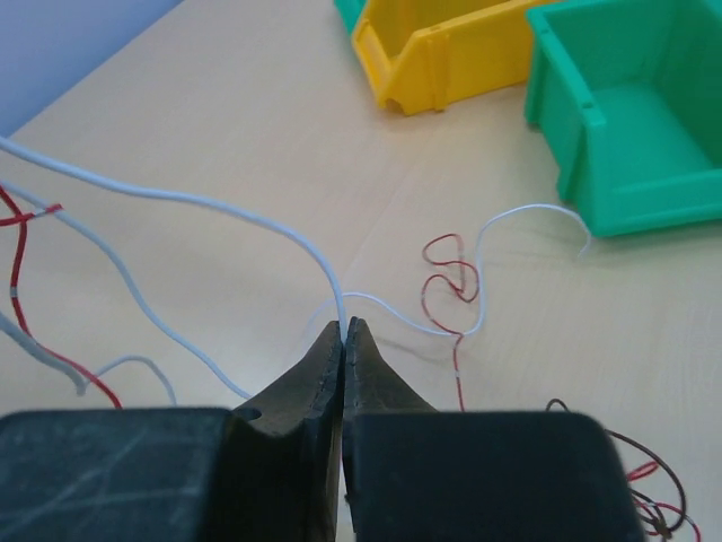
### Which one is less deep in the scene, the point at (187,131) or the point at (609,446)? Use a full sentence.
Between the point at (187,131) and the point at (609,446), the one that comes first in depth is the point at (609,446).

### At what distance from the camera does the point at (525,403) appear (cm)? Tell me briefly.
The point at (525,403) lies at roughly 25cm from the camera.

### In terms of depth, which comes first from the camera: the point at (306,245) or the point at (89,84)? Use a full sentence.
Measured from the camera, the closer of the point at (306,245) and the point at (89,84) is the point at (306,245).

